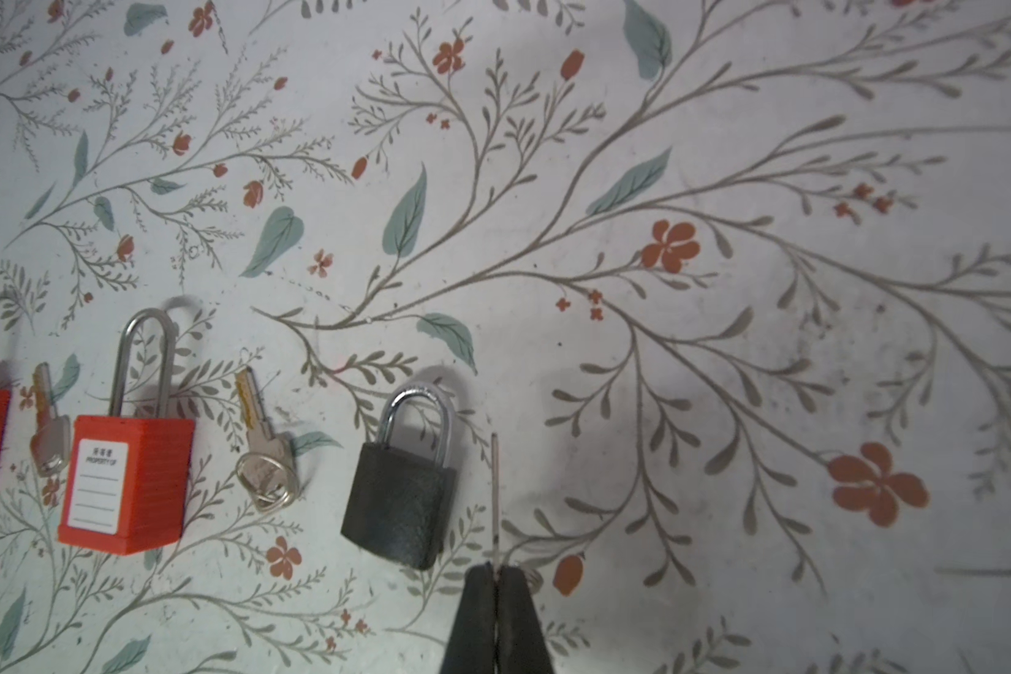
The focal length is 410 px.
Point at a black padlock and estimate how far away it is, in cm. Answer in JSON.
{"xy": [401, 503], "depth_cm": 12.5}
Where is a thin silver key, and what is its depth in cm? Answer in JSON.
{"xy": [494, 497], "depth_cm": 12.8}
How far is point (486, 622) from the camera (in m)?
0.075
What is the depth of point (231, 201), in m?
0.178
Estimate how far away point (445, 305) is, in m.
0.142
